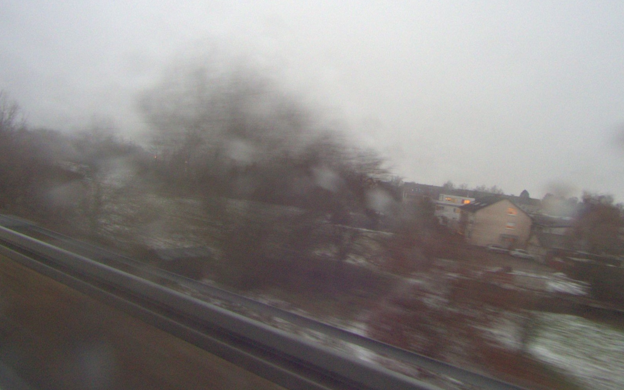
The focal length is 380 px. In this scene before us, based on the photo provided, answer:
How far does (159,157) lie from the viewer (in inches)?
457

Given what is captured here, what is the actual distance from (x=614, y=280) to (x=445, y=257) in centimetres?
3703

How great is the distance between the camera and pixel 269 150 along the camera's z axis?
10.2 m

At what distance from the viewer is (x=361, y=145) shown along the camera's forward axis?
35.3 ft

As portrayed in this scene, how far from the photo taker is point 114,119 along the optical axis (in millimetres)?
24227

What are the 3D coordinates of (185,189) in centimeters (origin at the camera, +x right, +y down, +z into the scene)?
(-303, -11, 946)

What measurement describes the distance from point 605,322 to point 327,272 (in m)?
35.5

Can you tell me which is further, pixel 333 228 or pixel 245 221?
pixel 333 228

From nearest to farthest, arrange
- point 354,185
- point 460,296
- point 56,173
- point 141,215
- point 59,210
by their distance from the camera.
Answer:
point 141,215 < point 354,185 < point 460,296 < point 56,173 < point 59,210

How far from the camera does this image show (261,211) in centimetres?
1015

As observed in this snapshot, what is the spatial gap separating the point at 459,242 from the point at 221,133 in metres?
7.70

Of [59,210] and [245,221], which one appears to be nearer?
[245,221]

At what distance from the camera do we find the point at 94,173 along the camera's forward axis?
24064mm

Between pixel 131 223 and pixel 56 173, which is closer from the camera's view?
pixel 131 223

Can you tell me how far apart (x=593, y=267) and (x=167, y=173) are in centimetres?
4287

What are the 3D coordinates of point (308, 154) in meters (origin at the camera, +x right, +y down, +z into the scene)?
(-0.09, -1.07, 10.60)

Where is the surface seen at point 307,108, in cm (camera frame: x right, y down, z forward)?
(-11, -208, 965)

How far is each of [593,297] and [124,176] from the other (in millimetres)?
44421

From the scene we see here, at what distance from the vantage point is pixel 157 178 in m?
10.6

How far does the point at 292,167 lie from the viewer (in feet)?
32.1

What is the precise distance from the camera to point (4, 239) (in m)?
4.29

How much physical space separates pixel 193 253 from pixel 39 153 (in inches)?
588

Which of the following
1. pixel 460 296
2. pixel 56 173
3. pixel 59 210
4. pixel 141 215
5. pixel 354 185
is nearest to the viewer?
pixel 141 215
